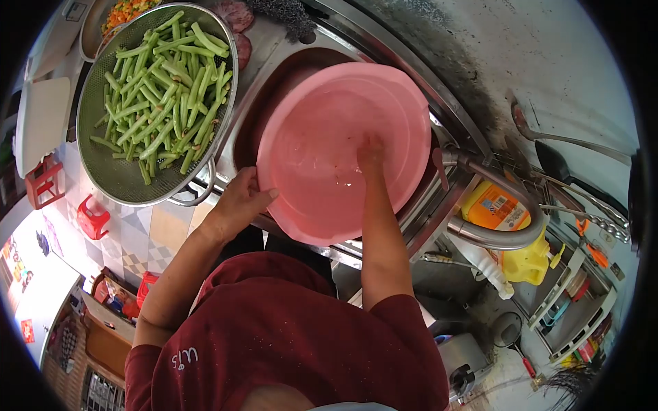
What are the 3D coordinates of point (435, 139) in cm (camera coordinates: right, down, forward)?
(25.6, -15.6, 44.8)

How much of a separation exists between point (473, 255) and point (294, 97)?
1.564ft

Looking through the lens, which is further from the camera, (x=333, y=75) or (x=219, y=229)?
(x=333, y=75)

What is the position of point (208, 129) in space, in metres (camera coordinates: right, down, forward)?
(-0.163, -0.104, 0.243)

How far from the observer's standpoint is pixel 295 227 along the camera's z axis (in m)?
0.419

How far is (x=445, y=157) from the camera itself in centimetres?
38.6

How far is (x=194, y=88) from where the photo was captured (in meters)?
0.190

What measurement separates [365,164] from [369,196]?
77 millimetres

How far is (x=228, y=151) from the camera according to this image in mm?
370

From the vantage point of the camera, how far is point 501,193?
37.5 centimetres

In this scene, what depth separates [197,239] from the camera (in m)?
0.235

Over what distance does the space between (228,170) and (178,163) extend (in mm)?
137

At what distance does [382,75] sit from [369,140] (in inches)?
7.78

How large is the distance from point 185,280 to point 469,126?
0.564 meters

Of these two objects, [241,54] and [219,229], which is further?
[241,54]

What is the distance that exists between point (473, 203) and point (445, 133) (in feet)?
0.586

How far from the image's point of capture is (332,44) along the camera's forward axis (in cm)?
30.6

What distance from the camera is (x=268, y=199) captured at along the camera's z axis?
0.283 m

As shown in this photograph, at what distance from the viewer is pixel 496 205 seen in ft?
1.203

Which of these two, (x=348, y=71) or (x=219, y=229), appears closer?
(x=219, y=229)

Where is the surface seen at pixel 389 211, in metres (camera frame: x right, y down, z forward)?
(0.119, 0.012, 0.413)
